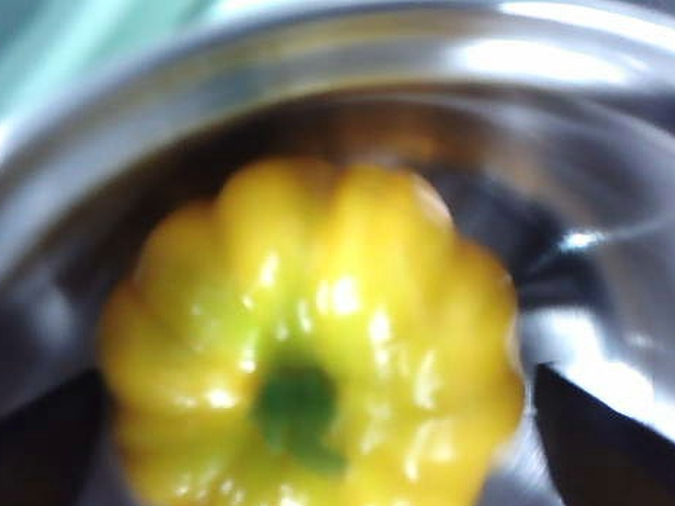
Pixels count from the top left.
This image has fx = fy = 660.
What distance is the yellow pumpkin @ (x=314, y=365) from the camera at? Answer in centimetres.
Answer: ~9.9 cm
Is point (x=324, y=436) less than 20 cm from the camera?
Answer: yes
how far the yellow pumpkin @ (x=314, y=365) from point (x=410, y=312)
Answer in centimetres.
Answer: ~1.6 cm
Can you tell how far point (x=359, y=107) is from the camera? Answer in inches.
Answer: ~4.9 in
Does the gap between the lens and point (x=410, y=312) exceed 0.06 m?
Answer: yes
